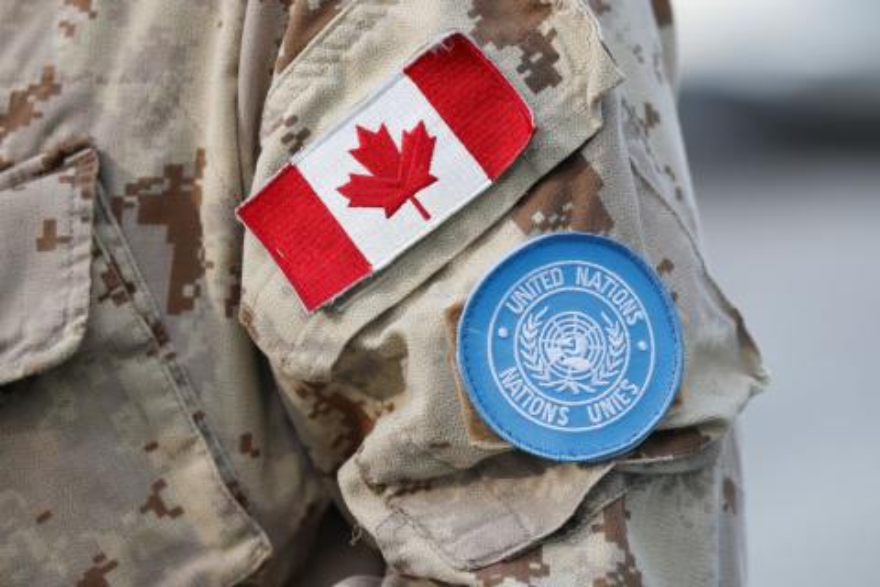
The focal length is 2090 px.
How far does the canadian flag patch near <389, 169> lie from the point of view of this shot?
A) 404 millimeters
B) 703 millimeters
B)
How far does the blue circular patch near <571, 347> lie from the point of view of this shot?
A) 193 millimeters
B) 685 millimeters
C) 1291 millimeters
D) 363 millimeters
B)
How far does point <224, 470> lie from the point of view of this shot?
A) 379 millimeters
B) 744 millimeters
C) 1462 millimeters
B)
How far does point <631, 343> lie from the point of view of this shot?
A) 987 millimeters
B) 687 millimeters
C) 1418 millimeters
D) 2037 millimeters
B)
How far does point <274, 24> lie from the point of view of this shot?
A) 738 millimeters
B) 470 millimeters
A)
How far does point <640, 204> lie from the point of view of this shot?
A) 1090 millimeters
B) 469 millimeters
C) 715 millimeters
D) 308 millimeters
C)
